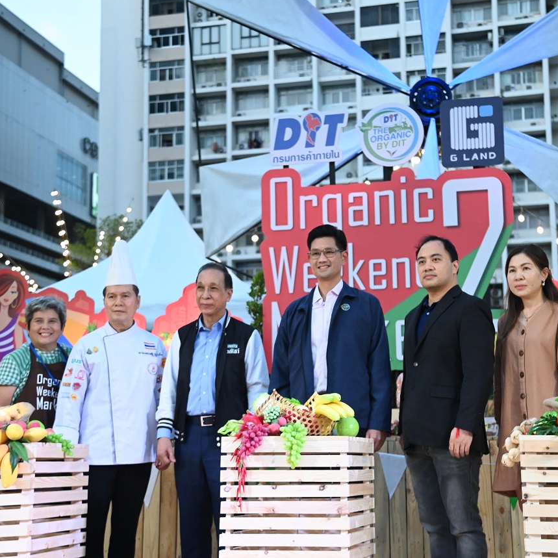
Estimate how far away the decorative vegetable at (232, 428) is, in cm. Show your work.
Endpoints: (222, 435), (241, 420)
True size ≈ 9.4 cm
Size in pixels = √((241 − 222)² + (435 − 420)²) = 24 px
Focal length ≈ 1060 px
Depth = focal length × true size ÷ size in pixels = 1060 × 9.4 ÷ 24 = 415.2 cm
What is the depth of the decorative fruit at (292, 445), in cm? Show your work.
Endpoints: (286, 424), (296, 466)
True size ≈ 16.5 cm
Size in pixels = √((296 − 286)² + (466 − 424)²) = 43 px
Depth = focal length × true size ÷ size in pixels = 1060 × 16.5 ÷ 43 = 406.7 cm
